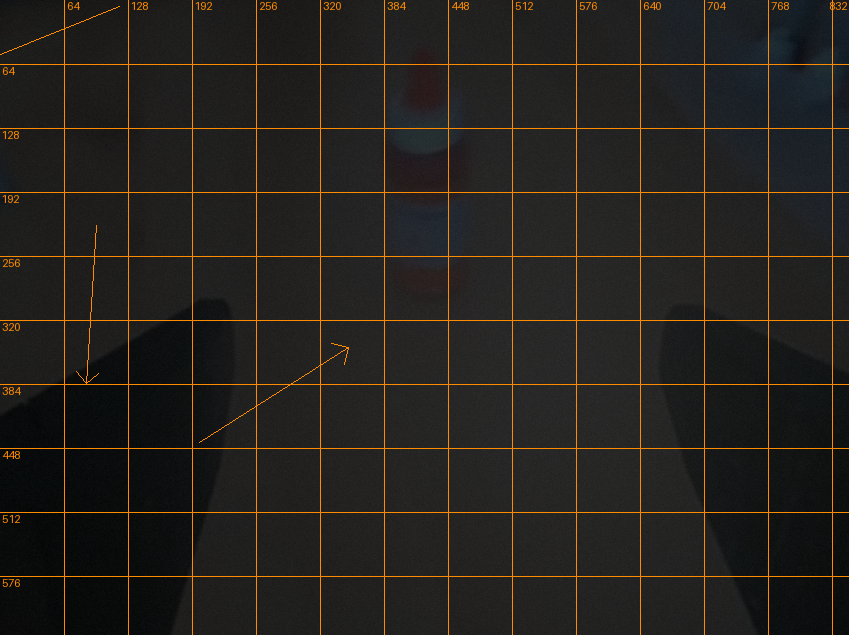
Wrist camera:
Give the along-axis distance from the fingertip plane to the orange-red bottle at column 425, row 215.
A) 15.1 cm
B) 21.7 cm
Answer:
B)
